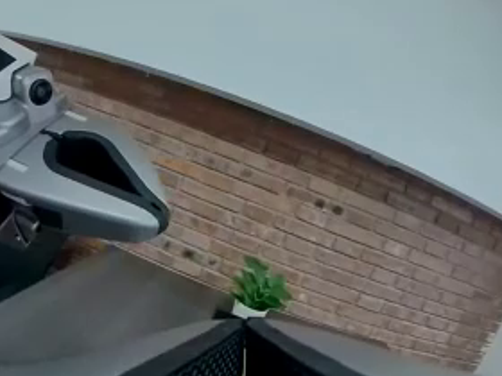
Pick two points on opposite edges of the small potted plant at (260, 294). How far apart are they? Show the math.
Actual size ≈ 16.5 cm
Endpoints: (234, 279), (282, 307)
Apparent size = √((282 - 234)² + (307 - 279)²) = 56 px
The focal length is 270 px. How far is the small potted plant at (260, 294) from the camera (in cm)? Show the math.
Depth = focal length × actual size / apparent size = 270 × 16.5 / 56 = 79.6 cm
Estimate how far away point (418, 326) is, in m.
1.02
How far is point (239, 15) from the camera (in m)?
0.81
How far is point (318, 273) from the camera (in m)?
1.00
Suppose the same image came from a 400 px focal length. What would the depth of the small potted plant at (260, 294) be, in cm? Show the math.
Depth = focal length × actual size / apparent size = 400 × 16.5 / 56 = 117.9 cm
